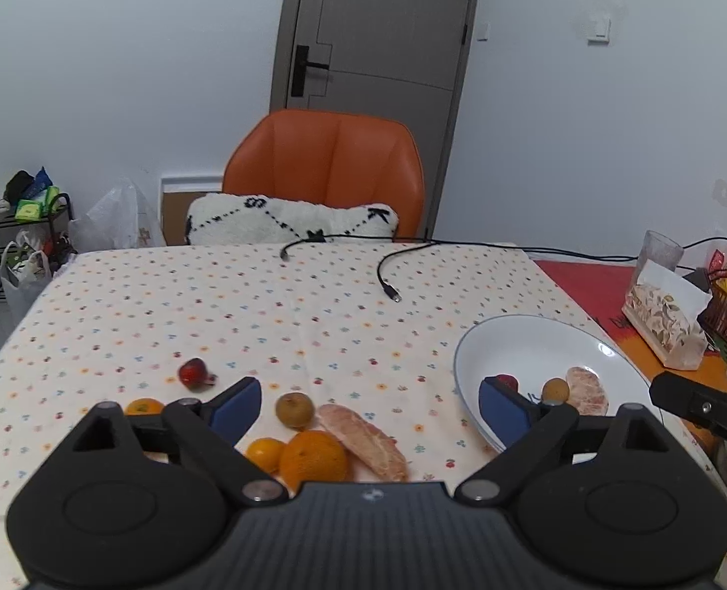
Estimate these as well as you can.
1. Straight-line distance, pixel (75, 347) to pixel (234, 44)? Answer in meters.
Somewhere around 1.515 meters.
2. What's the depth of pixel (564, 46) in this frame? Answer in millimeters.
About 923 millimeters from the camera.
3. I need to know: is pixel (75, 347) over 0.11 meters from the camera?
Yep.
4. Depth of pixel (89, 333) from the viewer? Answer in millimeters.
Pixel (89, 333) sits about 302 millimeters away.
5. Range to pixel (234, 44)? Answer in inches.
Roughly 49.6 inches from the viewpoint.
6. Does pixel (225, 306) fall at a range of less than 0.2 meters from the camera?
Nope.
